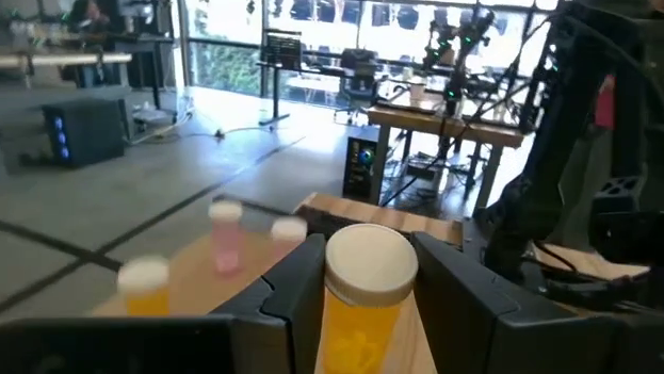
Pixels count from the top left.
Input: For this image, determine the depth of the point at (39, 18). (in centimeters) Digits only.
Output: 267.6
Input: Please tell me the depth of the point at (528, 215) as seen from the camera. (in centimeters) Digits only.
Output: 49.2
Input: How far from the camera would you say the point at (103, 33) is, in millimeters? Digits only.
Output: 3090
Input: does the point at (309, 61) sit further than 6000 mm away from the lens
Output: No
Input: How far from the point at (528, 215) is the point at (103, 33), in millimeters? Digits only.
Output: 3766
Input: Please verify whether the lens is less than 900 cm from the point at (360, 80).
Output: Yes
